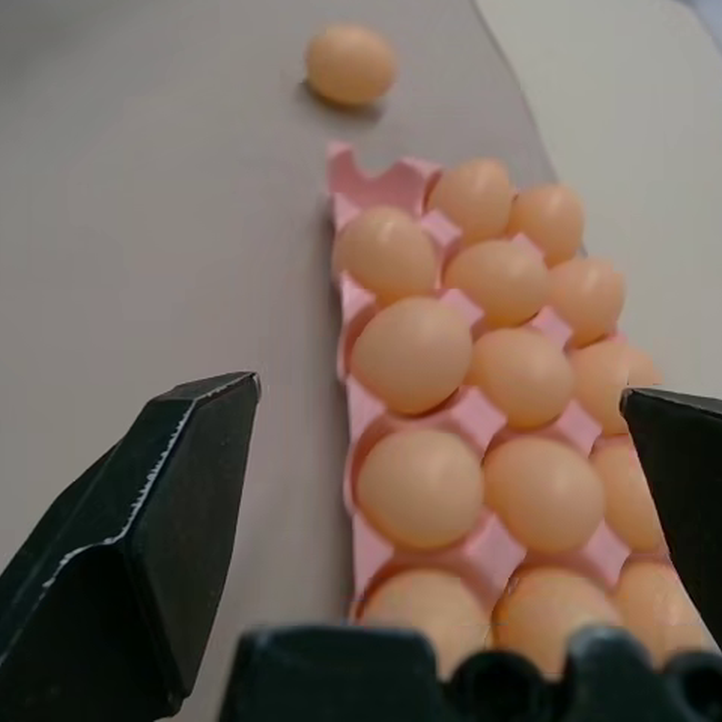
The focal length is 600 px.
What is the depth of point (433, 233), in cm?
26.1
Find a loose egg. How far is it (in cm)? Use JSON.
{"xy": [351, 62], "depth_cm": 30.4}
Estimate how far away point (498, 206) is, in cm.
27.8
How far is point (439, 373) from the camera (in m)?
0.205
